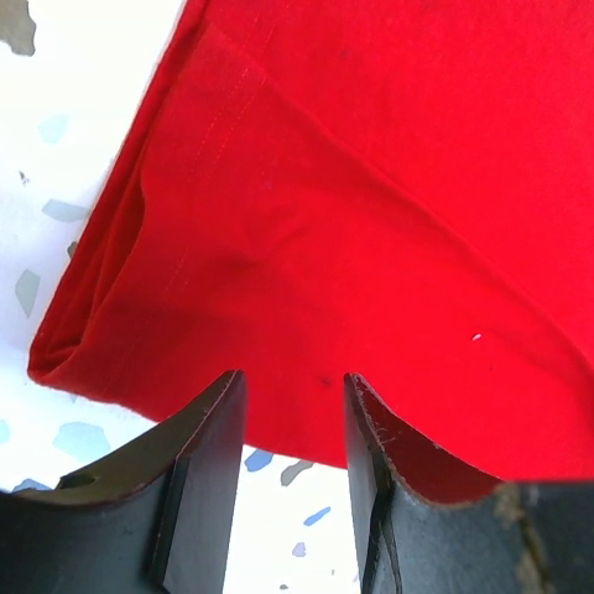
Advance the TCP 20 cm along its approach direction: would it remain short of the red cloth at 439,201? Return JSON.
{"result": false}
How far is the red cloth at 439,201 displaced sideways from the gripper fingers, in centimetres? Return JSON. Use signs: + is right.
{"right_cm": 6}
